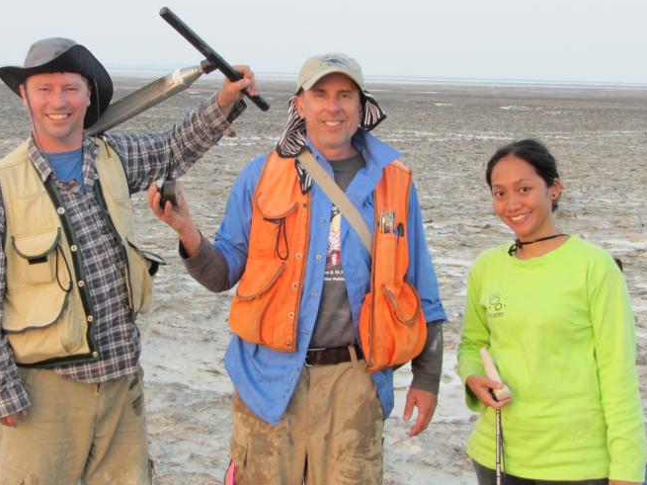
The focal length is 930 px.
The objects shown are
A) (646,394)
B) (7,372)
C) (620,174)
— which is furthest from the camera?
(620,174)

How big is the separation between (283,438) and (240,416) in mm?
171

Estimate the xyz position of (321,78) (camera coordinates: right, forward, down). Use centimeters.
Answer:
(-1, 319, -56)

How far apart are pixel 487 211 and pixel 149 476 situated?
930 cm

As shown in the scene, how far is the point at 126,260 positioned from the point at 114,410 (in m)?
0.53

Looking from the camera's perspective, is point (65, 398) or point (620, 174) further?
point (620, 174)

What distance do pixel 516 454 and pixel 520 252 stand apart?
69cm

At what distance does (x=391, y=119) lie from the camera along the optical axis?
95.2 feet

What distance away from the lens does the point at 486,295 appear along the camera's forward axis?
10.9ft

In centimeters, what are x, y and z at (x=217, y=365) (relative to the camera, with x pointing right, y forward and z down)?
(-71, 627, 83)

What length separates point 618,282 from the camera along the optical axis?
311 centimetres

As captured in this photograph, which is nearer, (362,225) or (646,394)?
(362,225)

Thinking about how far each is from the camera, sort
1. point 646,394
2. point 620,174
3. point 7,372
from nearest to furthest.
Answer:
point 7,372
point 646,394
point 620,174

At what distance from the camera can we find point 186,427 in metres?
5.24

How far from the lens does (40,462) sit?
309 cm

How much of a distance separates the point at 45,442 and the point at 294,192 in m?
1.20

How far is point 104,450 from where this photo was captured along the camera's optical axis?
10.7 feet

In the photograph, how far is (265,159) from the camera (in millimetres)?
3371

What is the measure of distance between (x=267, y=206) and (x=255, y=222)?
0.07 metres

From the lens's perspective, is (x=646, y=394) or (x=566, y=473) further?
(x=646, y=394)

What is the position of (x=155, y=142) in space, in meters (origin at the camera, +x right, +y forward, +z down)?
(-0.65, 3.59, -0.39)

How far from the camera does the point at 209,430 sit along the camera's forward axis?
5227mm

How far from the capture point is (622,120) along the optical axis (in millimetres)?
34109
